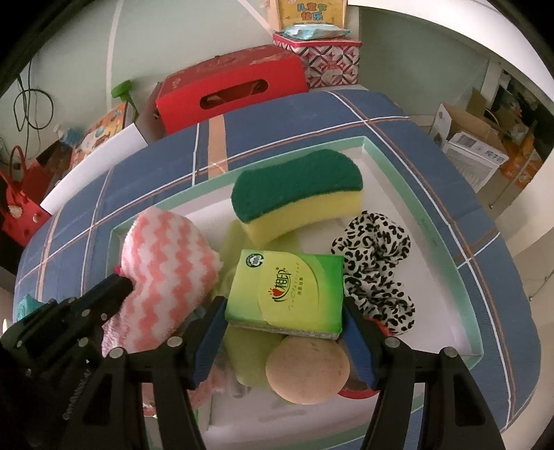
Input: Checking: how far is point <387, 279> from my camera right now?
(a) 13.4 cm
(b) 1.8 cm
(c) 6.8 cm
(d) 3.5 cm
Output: a
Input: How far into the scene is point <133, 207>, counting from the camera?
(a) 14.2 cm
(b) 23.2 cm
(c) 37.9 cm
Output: b
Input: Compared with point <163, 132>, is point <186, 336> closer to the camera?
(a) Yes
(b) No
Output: a
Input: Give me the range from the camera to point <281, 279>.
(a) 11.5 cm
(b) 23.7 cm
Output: a
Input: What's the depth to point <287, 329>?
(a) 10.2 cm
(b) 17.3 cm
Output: a
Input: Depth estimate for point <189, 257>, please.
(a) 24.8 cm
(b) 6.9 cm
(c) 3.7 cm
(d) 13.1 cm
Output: d
